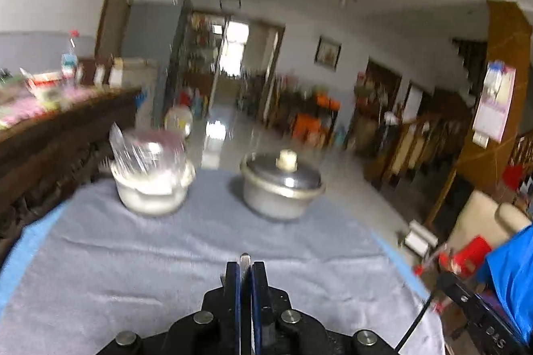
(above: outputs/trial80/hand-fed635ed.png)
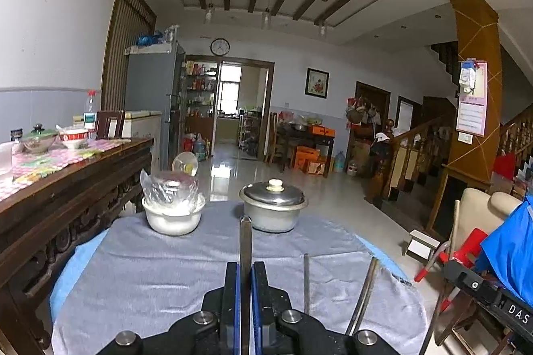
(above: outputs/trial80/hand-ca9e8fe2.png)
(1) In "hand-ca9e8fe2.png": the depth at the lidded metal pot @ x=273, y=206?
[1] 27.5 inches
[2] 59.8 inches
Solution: [1] 27.5 inches
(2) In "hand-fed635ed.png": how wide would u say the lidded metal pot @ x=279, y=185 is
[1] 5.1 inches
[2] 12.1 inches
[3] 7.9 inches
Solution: [3] 7.9 inches
